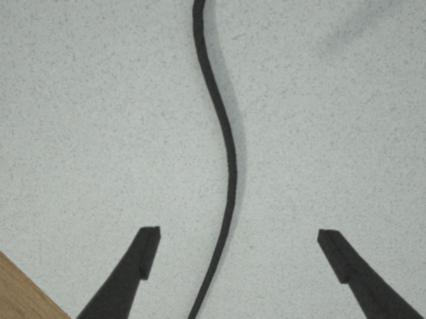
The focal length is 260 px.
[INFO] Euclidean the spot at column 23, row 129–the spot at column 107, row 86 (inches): 2.3
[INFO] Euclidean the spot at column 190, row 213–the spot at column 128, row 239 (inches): 1.9
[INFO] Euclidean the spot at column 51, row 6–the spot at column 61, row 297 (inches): 7.8
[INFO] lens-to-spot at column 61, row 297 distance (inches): 7.8
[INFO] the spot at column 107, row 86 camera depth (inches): 5.5
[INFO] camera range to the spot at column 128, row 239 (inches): 6.9
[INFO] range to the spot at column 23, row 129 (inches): 5.9
